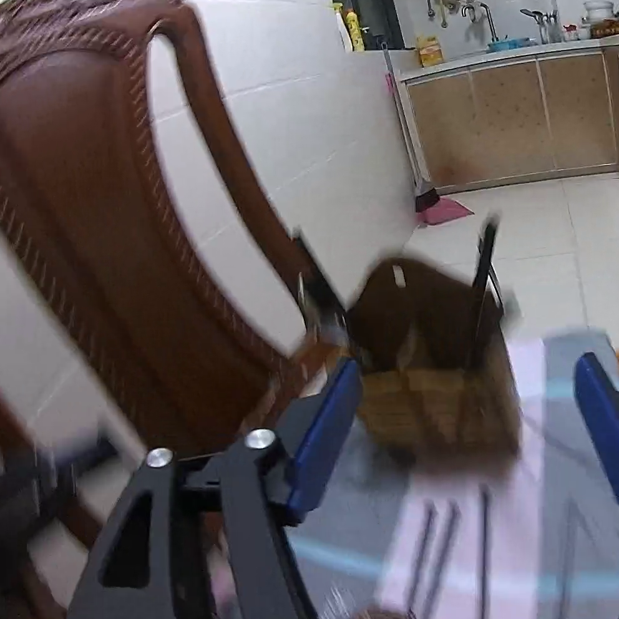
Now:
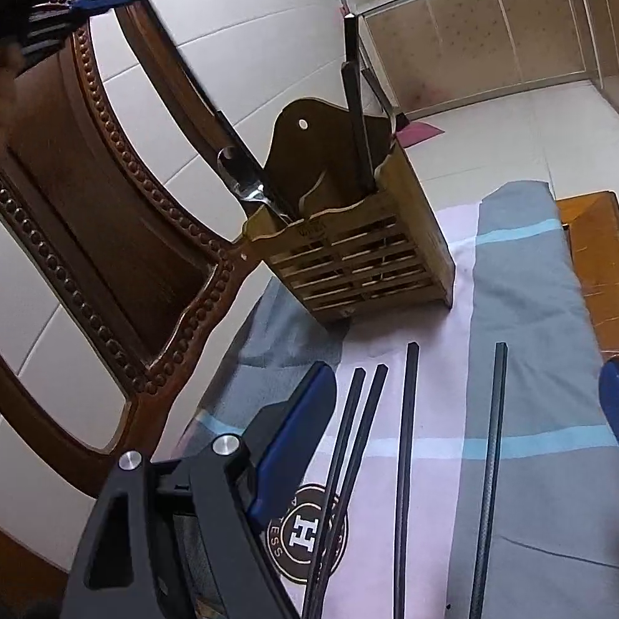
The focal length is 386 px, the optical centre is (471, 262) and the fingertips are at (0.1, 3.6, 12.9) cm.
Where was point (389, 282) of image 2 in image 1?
[467, 435]
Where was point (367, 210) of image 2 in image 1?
[461, 378]
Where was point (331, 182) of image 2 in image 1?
[421, 338]
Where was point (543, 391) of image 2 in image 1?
[609, 545]
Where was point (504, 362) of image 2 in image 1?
[574, 515]
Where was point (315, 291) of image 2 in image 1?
[388, 426]
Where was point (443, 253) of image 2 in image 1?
[518, 409]
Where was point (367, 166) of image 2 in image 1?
[470, 339]
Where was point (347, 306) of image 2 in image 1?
[418, 443]
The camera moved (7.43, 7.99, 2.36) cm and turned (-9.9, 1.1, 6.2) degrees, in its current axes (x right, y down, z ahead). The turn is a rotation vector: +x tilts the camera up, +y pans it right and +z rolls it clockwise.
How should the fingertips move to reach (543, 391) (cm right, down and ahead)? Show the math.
Same point in image 1: (609, 545)
Lens distortion: too large to triangulate
Depth by eye ≈ 23.8 cm
Right of the camera ≈ 4.7 cm
Down from the camera ≈ 8.4 cm
From the fingertips = (right, down, depth) − fingertips = (4.7, 8.4, 23.8) − (0.1, 3.6, 12.9) = (4.6, 4.8, 10.9) cm
Is that point where the fingertips would close? no
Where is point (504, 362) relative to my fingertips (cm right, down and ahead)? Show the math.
Same point in image 1: (574, 515)
Lens distortion: too large to triangulate
Depth by eye ≈ 26.7 cm
Right of the camera ≈ 2.4 cm
Down from the camera ≈ 7.1 cm
From the fingertips = (right, down, depth) − fingertips = (2.4, 7.1, 26.7) − (0.1, 3.6, 12.9) = (2.3, 3.5, 13.8) cm
Is that point where the fingertips would close? no
